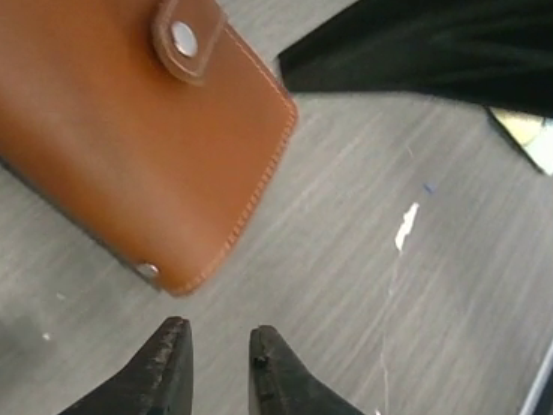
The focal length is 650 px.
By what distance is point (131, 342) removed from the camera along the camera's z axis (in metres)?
0.190

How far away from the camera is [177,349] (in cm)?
12.0

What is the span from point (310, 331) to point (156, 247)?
0.306 ft

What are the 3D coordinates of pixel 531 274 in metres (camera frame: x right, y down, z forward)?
(0.156, 0.042, 0.410)

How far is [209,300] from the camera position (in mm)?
215

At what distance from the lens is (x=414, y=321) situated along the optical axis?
0.307 m

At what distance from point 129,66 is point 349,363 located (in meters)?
0.155

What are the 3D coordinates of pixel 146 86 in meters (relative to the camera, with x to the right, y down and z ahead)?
(-0.036, -0.033, 0.178)

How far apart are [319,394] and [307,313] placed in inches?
6.11

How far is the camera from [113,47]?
172 mm

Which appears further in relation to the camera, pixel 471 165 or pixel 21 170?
pixel 471 165

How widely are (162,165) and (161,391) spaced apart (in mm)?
93

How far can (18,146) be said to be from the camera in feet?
0.519

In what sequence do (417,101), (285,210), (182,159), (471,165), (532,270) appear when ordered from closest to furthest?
(182,159) → (285,210) → (417,101) → (471,165) → (532,270)

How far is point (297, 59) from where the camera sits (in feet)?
0.458

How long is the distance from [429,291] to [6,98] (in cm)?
22.8

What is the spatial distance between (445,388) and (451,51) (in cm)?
23.1

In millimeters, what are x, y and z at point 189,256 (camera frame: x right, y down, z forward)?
(-25, 14, 185)

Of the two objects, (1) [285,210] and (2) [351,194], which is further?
(2) [351,194]

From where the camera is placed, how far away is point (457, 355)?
33.5 centimetres

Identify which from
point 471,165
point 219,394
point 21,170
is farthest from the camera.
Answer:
point 471,165

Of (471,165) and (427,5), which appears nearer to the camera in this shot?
(427,5)

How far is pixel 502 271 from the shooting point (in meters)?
0.382
